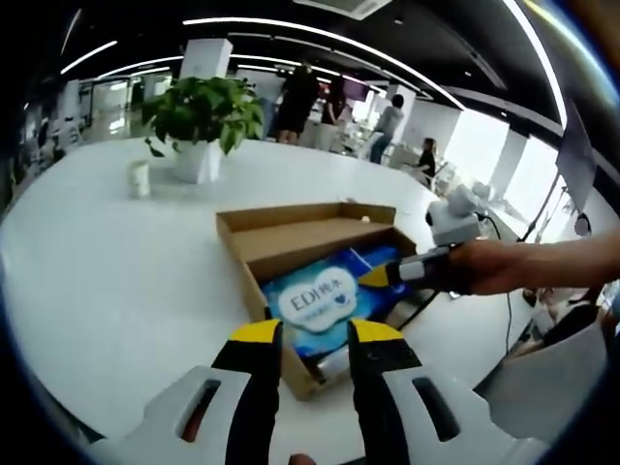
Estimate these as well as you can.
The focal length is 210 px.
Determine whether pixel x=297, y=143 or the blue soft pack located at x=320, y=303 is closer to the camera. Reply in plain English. For pixel x=297, y=143 versus the blue soft pack located at x=320, y=303, closer to the camera is the blue soft pack located at x=320, y=303.
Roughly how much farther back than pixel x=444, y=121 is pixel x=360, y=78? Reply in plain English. The depth gap between pixel x=444, y=121 and the farther pixel x=360, y=78 is 88.8 centimeters.
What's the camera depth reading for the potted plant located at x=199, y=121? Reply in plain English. The distance from the camera to the potted plant located at x=199, y=121 is 36.5 centimeters.
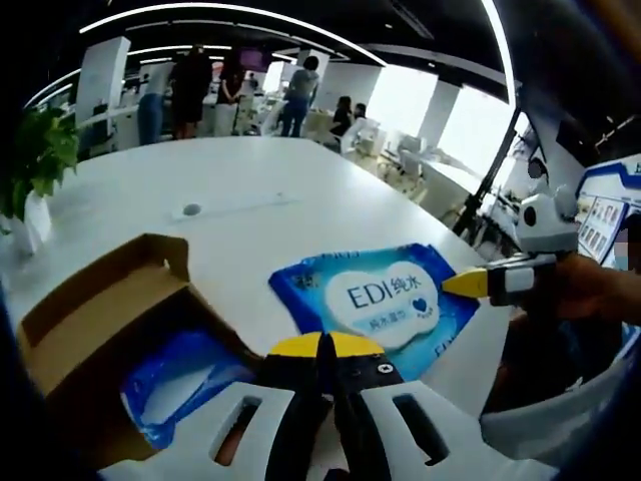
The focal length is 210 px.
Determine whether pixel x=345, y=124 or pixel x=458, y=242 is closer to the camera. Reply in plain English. For pixel x=345, y=124 versus pixel x=458, y=242, closer to the camera is pixel x=458, y=242.
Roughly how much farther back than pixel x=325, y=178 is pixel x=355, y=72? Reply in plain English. The depth gap between pixel x=325, y=178 and the farther pixel x=355, y=72 is 407.1 centimeters.
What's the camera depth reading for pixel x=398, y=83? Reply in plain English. The distance from the camera to pixel x=398, y=83 is 413.5 centimeters.
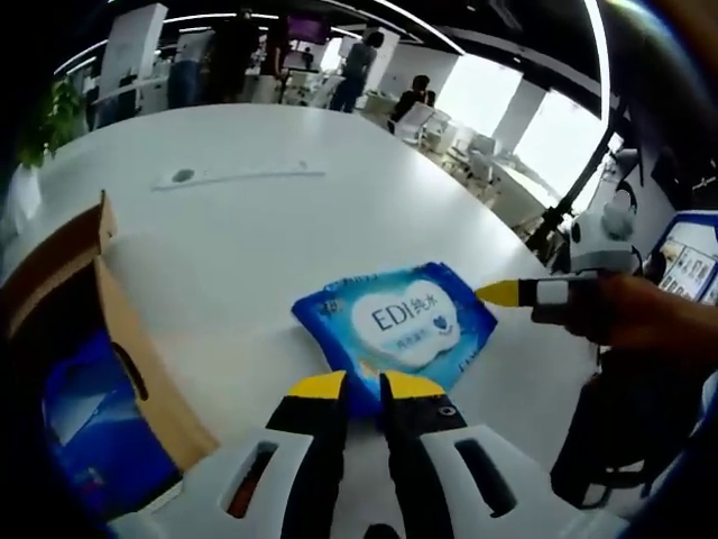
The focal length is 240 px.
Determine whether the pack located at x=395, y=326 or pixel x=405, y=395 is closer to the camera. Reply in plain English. For the pack located at x=395, y=326 versus pixel x=405, y=395, closer to the camera is pixel x=405, y=395.
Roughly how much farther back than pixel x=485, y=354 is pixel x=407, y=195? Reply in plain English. The depth gap between pixel x=485, y=354 and the farther pixel x=407, y=195 is 20.5 centimeters.
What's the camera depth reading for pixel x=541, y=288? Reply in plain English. The distance from the camera to pixel x=541, y=288 is 18.1 centimeters.
